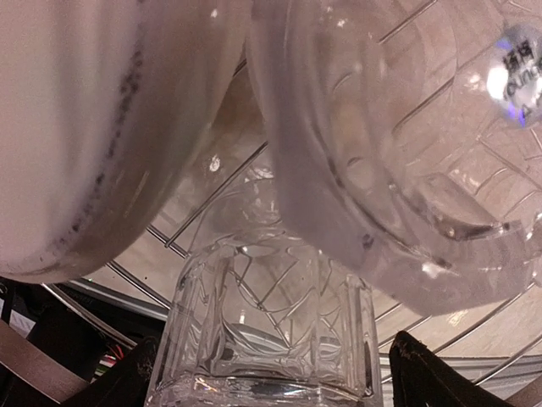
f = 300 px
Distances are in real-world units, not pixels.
A straight line from point (502, 115) to point (80, 381) would be 13 inches long.
Measured from the camera, point (332, 183) is 6 inches away.
Along the camera's viewing axis, point (471, 164) is 6 inches out.
